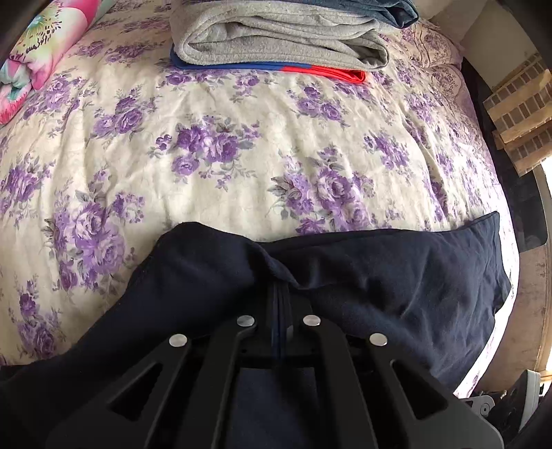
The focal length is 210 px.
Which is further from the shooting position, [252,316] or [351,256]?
[351,256]

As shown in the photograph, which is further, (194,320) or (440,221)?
(440,221)

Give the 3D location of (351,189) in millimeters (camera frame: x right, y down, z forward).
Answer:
(57, -27, 146)

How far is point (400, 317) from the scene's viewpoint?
0.117 m

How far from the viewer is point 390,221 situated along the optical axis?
0.151 metres

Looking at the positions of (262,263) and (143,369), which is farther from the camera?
(262,263)

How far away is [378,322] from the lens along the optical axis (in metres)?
0.111

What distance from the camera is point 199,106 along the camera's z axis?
131 millimetres

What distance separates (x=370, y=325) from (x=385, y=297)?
0.066 feet

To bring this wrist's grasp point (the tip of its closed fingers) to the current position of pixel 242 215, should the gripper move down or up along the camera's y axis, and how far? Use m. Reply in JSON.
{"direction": "up", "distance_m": 0.041}

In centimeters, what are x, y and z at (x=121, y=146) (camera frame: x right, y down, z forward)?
(-10.2, -5.4, 10.7)

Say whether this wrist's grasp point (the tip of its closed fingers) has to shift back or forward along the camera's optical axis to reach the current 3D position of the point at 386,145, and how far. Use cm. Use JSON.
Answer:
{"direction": "forward", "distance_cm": 4.3}

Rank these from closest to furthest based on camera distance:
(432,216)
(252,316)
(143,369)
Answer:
1. (143,369)
2. (252,316)
3. (432,216)

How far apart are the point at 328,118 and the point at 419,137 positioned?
0.511 ft

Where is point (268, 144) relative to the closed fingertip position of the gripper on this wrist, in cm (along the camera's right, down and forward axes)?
(-0.4, -9.1, 0.7)

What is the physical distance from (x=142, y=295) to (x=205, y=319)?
0.034m

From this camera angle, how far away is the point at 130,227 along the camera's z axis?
100 mm

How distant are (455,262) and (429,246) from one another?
0.139ft

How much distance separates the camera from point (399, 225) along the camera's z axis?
0.153 meters

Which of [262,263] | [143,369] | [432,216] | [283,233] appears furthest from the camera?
[432,216]

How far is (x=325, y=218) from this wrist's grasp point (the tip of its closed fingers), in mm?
53

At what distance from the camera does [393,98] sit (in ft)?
0.716

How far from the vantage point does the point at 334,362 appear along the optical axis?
5.4 centimetres

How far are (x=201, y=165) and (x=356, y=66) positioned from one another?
0.667 ft

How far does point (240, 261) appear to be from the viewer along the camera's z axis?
103mm

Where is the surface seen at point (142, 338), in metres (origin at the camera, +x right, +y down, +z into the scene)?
(-0.065, 0.055, 0.080)

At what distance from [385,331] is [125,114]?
232 millimetres
